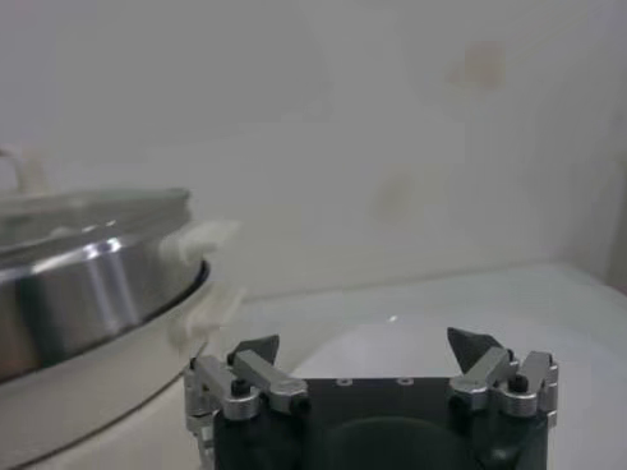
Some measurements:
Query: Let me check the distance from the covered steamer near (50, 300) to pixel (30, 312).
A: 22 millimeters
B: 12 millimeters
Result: B: 12 millimeters
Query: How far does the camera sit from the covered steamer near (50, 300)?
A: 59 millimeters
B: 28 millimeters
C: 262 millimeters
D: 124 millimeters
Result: C: 262 millimeters
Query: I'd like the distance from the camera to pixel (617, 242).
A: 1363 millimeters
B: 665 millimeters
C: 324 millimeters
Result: B: 665 millimeters
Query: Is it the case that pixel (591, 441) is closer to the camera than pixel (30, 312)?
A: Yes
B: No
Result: B: No
